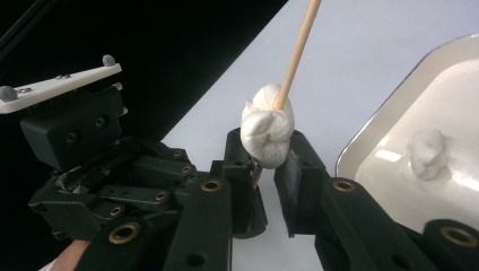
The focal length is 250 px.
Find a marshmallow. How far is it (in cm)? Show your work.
Location: (426, 141)
Edge pixels: (424, 130), (431, 178)
Size in the image = √((431 - 424)² + (178 - 130)²) = 49 px
Physical size ≈ 3.1 cm
Distance from the camera = focal length · physical size / size in the image = 250 · 3.1 / 49 = 15.8 cm
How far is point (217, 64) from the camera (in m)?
1.021
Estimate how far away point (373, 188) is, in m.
0.172
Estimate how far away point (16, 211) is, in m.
0.919
